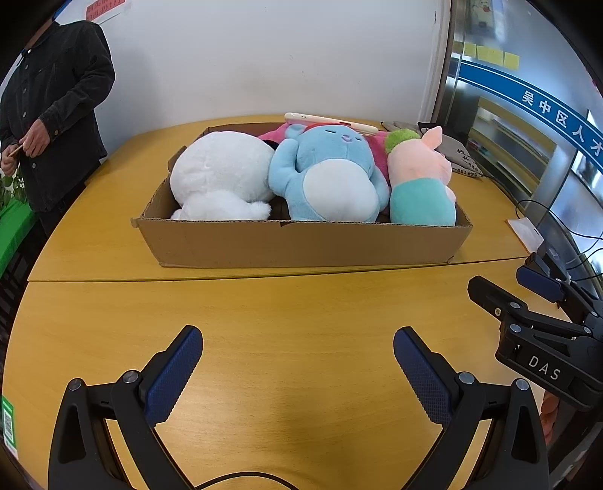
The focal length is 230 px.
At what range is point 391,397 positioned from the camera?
188mm

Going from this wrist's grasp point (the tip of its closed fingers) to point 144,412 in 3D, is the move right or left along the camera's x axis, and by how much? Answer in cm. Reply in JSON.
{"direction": "left", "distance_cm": 5.2}

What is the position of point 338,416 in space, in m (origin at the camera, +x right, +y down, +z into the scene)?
(0.037, 0.148, 0.178)

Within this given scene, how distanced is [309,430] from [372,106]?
3.539 feet

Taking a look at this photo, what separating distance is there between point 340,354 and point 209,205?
21.8 centimetres

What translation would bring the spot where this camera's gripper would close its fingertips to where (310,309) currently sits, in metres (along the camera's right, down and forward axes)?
(0.013, 0.022, 0.124)

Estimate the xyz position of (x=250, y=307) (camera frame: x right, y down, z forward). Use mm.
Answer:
(-56, 54, 254)

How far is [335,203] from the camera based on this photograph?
259 millimetres

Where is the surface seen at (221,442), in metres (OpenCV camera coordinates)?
(-0.072, 0.169, 0.154)

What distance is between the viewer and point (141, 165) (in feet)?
1.624

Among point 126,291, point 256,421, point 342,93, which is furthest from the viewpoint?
point 342,93

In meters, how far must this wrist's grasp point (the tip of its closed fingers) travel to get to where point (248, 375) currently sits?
0.118

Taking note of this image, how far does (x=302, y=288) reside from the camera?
0.895 feet

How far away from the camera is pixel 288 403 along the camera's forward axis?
18.6 centimetres

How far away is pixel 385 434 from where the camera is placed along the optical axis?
163 millimetres

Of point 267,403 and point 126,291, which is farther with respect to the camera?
point 126,291

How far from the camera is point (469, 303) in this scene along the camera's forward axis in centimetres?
26.2

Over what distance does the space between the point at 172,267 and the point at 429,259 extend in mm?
359

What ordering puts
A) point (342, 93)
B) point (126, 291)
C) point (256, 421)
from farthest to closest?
point (342, 93) > point (126, 291) > point (256, 421)

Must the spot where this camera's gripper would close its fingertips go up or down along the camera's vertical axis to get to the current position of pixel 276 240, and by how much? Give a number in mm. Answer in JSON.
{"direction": "up", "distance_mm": 54}

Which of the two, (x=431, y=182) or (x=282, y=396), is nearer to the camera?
(x=282, y=396)

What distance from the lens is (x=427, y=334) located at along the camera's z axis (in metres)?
0.235

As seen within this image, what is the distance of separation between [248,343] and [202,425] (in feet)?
0.333

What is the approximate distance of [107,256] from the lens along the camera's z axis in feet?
0.943

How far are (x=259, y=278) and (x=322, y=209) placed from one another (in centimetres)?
11.2

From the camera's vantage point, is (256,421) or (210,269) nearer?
(256,421)

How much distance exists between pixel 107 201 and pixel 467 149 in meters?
1.291
